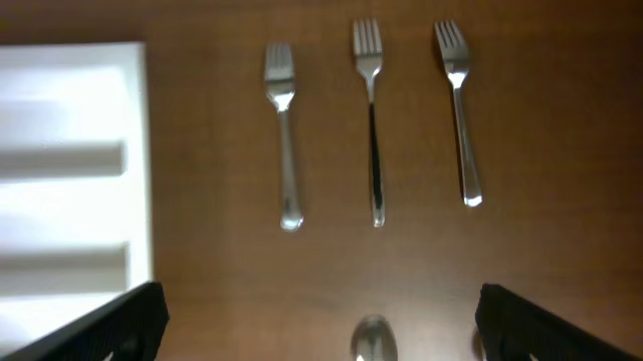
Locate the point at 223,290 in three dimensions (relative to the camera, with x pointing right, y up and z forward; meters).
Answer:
(-0.096, -0.112, 0.328)

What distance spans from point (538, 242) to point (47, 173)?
0.502 m

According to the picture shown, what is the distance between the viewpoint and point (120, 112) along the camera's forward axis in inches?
12.86

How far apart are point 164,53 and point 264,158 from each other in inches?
5.88

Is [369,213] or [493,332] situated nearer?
[493,332]

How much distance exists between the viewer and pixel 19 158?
32.6 cm

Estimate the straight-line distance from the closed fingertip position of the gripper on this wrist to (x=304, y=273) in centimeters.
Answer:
24.1

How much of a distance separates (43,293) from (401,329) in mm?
336

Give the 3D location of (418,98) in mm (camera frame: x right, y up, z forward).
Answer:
(102, 82, 331)

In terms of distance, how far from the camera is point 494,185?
331 mm

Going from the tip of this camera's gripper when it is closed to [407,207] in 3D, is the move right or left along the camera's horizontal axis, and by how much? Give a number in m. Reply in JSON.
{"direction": "right", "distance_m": 0.090}

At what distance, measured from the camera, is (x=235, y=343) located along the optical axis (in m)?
0.327

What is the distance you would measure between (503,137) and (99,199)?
0.416 meters

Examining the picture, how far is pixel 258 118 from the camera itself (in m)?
0.329

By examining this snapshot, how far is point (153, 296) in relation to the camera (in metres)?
0.088

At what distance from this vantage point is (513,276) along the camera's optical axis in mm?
328

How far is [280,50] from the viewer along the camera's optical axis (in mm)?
328

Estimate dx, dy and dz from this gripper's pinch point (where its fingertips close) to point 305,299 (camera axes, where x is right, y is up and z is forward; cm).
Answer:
(-1.3, -8.6, 23.3)

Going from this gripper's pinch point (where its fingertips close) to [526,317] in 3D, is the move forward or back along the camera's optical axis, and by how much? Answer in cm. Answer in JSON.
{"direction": "back", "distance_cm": 2.2}

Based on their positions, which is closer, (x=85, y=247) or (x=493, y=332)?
(x=493, y=332)

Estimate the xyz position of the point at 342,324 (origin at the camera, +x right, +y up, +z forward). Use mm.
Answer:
(24, -146, 327)

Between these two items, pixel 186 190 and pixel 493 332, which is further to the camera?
pixel 186 190

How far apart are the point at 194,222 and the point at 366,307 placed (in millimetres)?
193

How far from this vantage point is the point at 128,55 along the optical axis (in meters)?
0.282

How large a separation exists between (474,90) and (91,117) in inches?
15.37
